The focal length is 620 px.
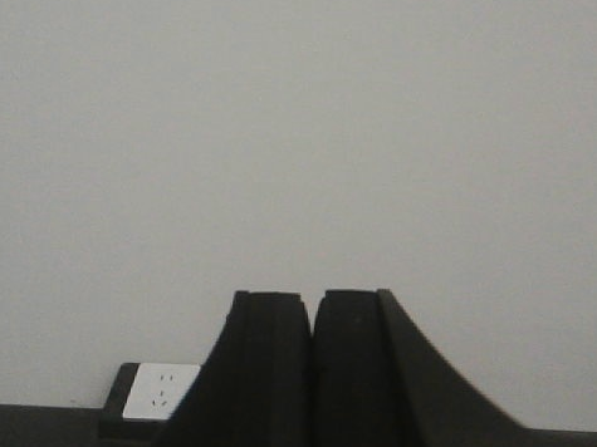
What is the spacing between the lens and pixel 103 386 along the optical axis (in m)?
0.936

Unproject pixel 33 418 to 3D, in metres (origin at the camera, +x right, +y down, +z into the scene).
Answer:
(-0.366, 0.269, 0.906)

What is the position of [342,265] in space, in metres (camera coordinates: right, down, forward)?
(0.063, 0.060, 0.897)

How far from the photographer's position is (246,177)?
35.26 inches

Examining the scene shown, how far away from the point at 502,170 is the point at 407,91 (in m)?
0.173

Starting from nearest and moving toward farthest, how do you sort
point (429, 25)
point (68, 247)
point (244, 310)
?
point (244, 310), point (429, 25), point (68, 247)

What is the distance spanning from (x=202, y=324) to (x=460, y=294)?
1.212ft

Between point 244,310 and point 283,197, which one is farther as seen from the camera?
point 283,197

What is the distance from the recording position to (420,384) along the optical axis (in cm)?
8.8

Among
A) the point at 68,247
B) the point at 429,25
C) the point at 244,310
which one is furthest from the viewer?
the point at 68,247

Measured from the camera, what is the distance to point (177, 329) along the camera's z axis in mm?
921

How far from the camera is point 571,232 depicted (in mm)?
872

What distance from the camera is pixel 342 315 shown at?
0.354 feet

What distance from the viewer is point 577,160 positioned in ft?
2.832

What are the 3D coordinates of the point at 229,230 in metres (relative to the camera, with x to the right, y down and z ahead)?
(-0.099, 0.010, 0.904)

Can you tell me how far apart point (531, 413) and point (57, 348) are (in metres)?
0.679

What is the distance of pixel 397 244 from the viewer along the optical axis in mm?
889

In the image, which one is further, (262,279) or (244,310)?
(262,279)

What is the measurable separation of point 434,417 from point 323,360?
0.022 metres

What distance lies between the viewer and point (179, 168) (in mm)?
901

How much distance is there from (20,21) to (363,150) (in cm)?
52.8

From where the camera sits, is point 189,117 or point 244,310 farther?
point 189,117

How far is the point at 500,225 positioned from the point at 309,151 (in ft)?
0.945
